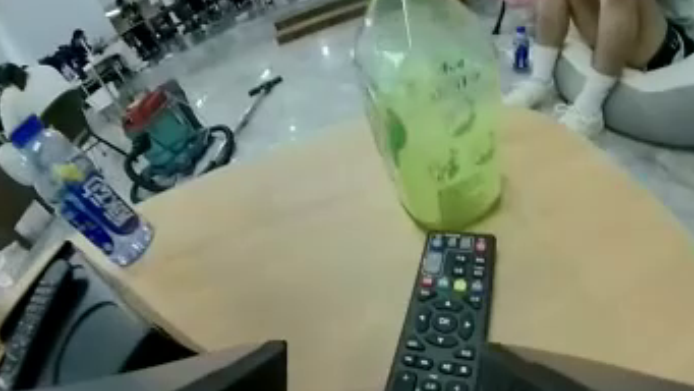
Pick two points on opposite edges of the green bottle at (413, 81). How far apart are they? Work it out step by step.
Actual span ≈ 7.9 cm
Endpoints: (363, 92), (497, 65)
Apparent span = √((497 − 363)² + (92 − 65)²) = 137 px
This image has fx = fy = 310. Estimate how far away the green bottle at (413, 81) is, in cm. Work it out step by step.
Depth = focal length × actual span ÷ apparent span = 310 × 7.9 ÷ 137 = 17.9 cm
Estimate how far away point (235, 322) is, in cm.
23.0
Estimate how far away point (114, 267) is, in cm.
32.6
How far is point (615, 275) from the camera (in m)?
0.17
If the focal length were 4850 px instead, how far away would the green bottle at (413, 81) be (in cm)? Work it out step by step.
Depth = focal length × actual span ÷ apparent span = 4850 × 7.9 ÷ 137 = 279.7 cm
